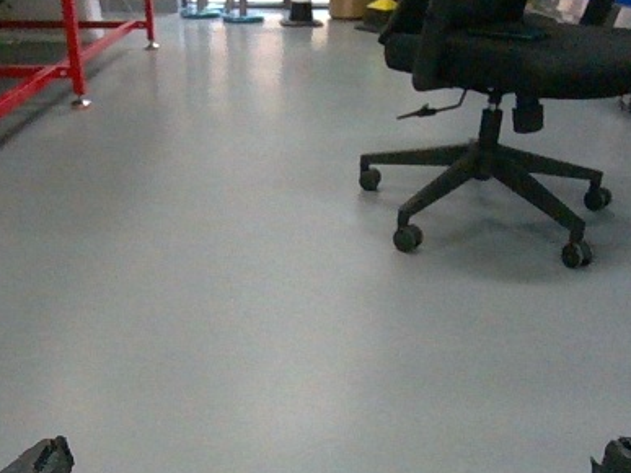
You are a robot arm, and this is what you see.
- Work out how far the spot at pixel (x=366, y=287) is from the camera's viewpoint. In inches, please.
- roughly 53.1in
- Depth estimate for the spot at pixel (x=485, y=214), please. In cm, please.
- roughly 172.9cm
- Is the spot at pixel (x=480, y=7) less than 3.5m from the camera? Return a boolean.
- true
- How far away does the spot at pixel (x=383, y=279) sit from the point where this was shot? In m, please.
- roughly 1.383m
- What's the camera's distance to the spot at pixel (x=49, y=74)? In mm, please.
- roughly 2423mm
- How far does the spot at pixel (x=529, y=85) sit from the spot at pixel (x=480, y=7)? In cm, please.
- roughly 46.8cm
